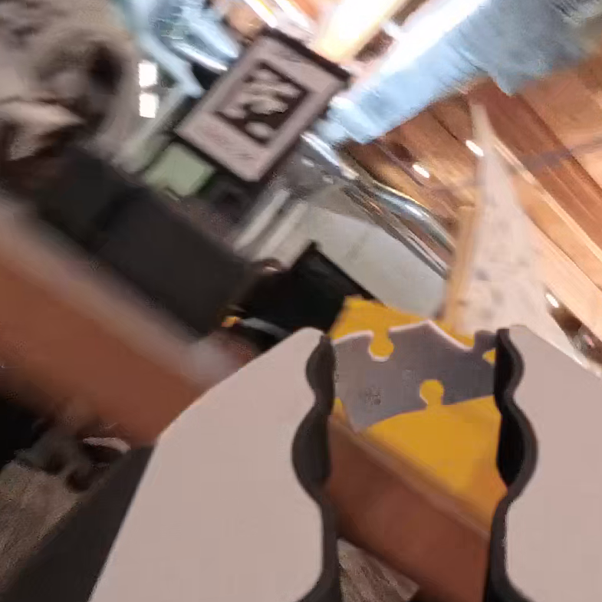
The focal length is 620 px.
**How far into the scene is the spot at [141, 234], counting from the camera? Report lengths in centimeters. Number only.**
35.0

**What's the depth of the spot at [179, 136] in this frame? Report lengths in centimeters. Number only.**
126.3

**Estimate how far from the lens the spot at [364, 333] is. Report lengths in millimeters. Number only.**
133

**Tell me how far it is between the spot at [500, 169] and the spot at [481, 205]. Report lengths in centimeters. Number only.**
12.2

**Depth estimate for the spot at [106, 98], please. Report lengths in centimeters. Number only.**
80.7

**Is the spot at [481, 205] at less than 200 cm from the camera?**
Yep.

